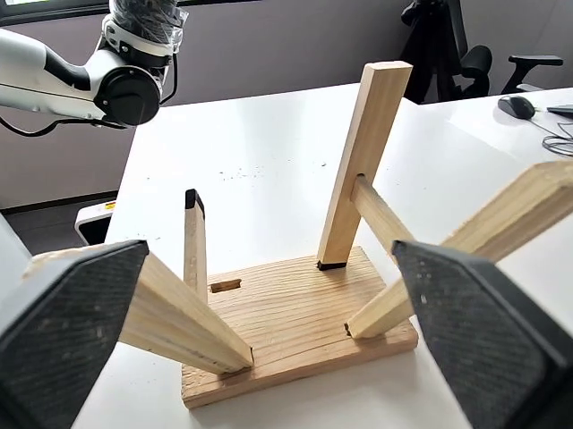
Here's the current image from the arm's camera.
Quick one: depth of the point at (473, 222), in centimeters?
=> The camera is 13.8 cm from the point at (473, 222).
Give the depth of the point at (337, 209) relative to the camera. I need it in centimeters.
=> I'd estimate 28.2 cm.
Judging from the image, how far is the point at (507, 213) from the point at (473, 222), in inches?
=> Around 0.6 in, point to point.
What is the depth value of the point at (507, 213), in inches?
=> The depth is 4.9 in.
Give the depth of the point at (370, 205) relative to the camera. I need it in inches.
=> Estimated at 9.8 in.
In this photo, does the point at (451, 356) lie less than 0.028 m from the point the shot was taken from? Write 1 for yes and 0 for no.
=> 0
